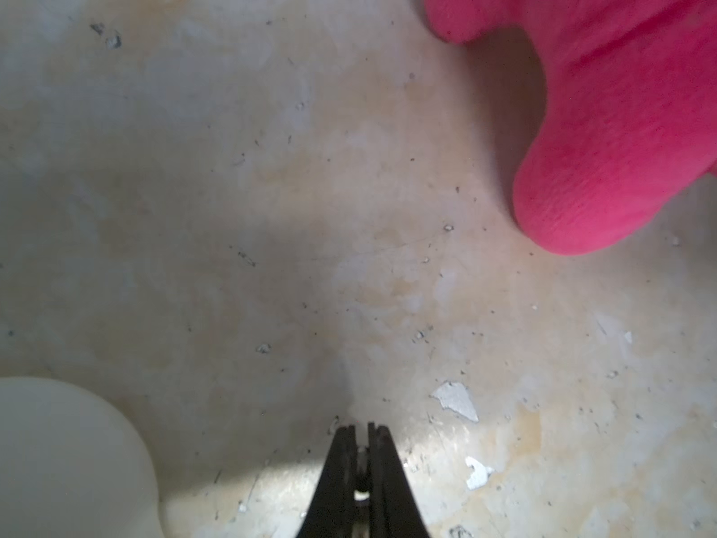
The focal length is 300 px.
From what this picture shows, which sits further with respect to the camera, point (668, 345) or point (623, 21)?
point (668, 345)

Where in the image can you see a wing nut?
(360,458)

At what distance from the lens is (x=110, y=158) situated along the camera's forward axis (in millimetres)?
106

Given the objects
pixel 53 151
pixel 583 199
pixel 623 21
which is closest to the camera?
pixel 623 21

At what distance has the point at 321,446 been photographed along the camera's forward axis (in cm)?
10.9

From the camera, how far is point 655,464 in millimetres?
120

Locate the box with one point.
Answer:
(44, 457)

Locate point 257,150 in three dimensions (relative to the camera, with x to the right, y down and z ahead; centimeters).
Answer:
(-3.6, -3.9, 10.9)

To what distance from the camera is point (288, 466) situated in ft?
0.358

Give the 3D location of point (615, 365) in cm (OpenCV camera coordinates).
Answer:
(10.5, 3.7, 11.8)

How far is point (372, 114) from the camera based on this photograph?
0.112 m

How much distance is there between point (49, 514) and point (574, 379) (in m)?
0.190

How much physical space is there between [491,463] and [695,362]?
97mm

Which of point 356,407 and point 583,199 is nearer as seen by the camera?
point 583,199

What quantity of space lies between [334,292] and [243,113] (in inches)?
2.67

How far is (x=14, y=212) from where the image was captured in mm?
104

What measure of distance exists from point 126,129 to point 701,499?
0.264m

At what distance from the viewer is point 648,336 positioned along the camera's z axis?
0.119m

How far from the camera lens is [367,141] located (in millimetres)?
112
